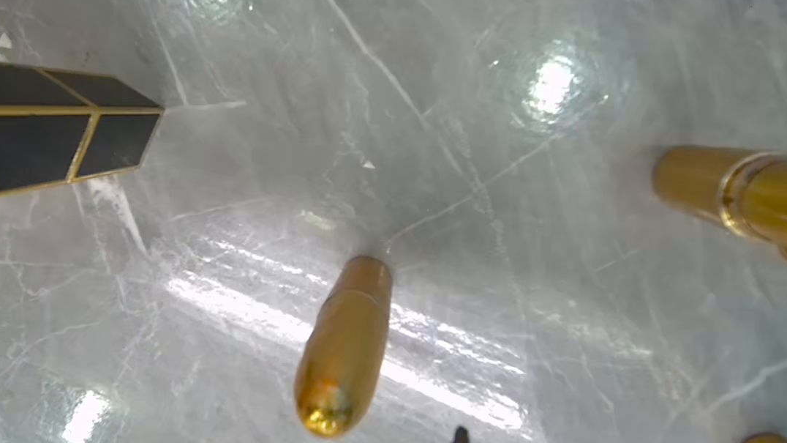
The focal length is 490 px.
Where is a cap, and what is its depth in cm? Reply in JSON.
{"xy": [21, 145], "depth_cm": 11.4}
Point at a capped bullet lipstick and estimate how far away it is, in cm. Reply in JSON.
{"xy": [341, 346], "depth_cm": 10.8}
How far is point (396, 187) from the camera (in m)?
0.16
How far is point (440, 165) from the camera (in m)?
0.16
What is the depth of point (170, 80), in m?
0.17
